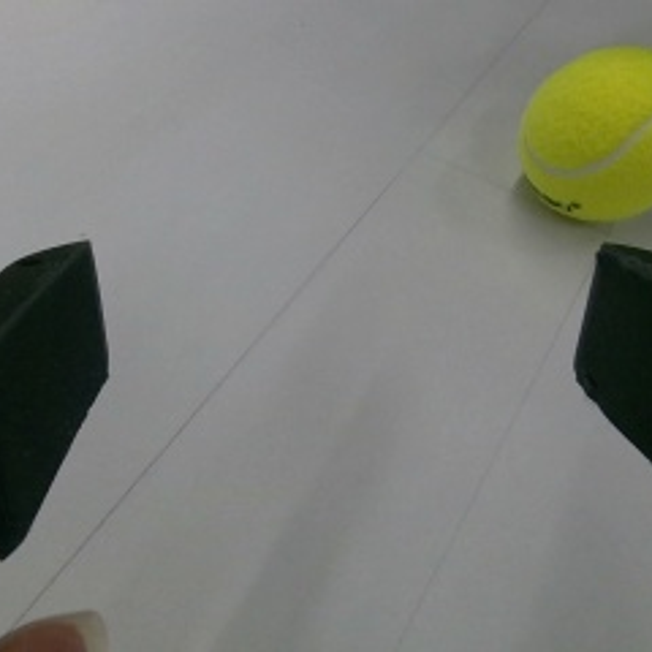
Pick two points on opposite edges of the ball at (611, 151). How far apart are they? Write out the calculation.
Physical size: about 6.5 cm
Endpoints: (611, 47), (611, 221)
Apparent size = 221 - 47 = 174 px
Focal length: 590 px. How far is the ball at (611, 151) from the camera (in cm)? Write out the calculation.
Distance from the camera = focal length * physical size / apparent size = 590 * 6.5 / 174 = 22.0 cm
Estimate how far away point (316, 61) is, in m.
0.321
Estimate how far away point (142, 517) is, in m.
0.181
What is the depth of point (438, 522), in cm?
18.2
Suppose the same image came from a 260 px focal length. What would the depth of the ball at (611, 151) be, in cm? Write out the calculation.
Distance from the camera = focal length * physical size / apparent size = 260 * 6.5 / 174 = 9.7 cm
